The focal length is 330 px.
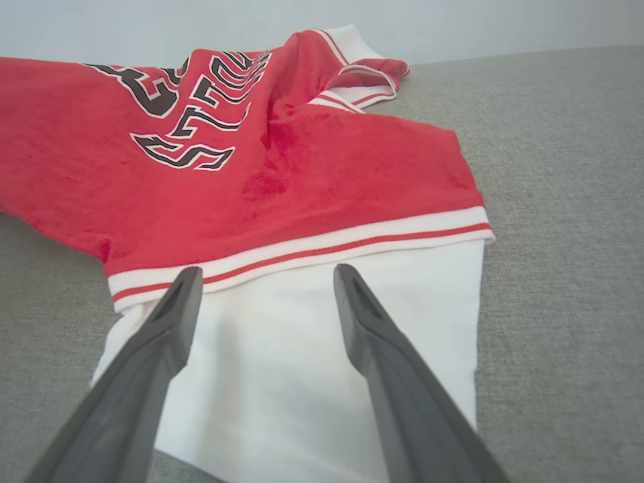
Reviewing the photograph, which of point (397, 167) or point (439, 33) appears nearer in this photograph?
point (397, 167)

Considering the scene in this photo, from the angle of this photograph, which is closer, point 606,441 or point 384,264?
point 606,441

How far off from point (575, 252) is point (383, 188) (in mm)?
86

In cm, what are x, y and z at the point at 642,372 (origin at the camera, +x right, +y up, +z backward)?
(11.0, -4.5, -11.8)

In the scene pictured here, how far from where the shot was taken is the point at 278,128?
20.4 cm

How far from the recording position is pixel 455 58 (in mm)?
520

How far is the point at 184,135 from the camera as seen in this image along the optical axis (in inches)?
8.40

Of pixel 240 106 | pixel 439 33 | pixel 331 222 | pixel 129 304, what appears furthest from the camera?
pixel 439 33

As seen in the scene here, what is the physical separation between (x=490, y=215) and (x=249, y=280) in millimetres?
119

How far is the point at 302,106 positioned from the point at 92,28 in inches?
20.46

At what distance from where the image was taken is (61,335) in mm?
141

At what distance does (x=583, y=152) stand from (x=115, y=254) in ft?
0.843

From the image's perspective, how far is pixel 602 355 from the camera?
4.84 inches

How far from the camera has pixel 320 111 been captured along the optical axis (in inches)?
7.98

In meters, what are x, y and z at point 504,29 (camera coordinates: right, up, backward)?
(0.248, 0.290, -0.494)

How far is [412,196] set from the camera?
163 mm

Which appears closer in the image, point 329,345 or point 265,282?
point 329,345

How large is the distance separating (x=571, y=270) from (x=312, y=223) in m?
0.111

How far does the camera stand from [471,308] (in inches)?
5.29

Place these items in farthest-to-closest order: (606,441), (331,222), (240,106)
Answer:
(240,106)
(331,222)
(606,441)

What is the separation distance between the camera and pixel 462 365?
12.1 cm

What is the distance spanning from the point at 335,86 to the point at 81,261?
0.755 feet

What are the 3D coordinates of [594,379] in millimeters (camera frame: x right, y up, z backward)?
(93, -47, -117)
